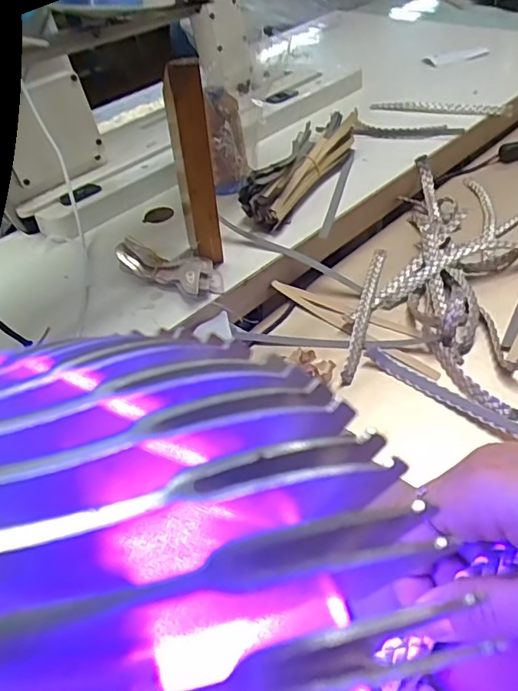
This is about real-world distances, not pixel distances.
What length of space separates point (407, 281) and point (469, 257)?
0.063 m

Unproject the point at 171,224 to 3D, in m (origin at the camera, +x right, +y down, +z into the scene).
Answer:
(-0.099, -0.136, 0.618)

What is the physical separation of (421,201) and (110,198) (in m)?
0.359

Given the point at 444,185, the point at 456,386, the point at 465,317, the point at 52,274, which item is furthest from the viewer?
the point at 444,185

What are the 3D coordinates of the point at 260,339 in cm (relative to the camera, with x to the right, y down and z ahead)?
(0.1, -0.5, 50.7)

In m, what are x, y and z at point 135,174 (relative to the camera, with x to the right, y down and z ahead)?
(-0.151, -0.209, 0.670)

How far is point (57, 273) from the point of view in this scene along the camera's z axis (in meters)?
0.571

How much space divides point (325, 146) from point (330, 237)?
11.1 centimetres

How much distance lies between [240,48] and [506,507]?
800mm

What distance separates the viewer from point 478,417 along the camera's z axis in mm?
416

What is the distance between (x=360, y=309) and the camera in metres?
0.516

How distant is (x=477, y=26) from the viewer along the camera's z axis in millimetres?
1009

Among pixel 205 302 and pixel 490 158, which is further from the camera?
pixel 490 158

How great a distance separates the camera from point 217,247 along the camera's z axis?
0.535 m

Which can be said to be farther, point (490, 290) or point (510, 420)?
point (490, 290)

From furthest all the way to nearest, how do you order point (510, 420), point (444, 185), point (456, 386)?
point (444, 185), point (456, 386), point (510, 420)

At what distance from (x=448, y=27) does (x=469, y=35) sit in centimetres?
4.9

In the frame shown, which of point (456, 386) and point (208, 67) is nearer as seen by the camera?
point (456, 386)

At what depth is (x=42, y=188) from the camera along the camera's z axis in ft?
2.129

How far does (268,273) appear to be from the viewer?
0.552m

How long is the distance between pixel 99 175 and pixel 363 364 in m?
0.438

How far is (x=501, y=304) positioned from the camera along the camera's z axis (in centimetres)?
49.8

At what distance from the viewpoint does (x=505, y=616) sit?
0.181m
